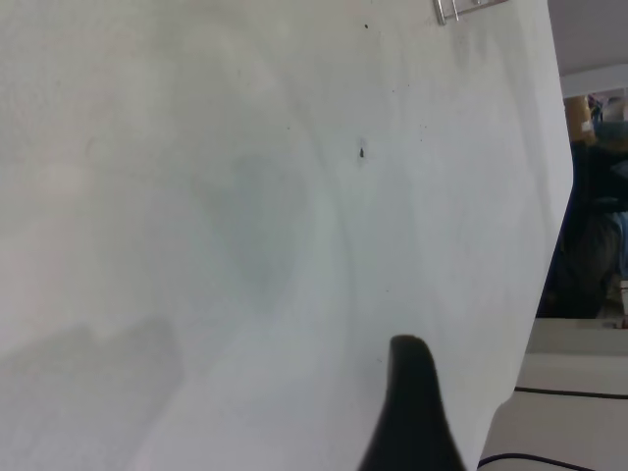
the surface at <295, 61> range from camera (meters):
0.251
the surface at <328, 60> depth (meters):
0.272
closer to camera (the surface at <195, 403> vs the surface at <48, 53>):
surface at <48, 53>
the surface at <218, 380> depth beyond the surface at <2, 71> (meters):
0.057
